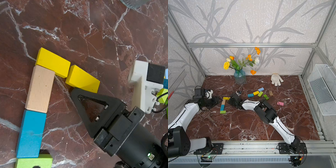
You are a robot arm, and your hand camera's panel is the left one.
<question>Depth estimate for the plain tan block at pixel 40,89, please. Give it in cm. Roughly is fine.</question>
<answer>The camera is 18 centimeters from the plain tan block at pixel 40,89.</answer>
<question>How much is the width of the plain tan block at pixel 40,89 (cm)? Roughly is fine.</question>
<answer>3 centimeters</answer>
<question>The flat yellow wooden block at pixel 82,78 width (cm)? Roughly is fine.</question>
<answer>About 3 centimeters.</answer>
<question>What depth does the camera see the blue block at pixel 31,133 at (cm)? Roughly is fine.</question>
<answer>18 centimeters or so.</answer>
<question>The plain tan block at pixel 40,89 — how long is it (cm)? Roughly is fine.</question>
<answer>It comes to about 6 centimeters.</answer>
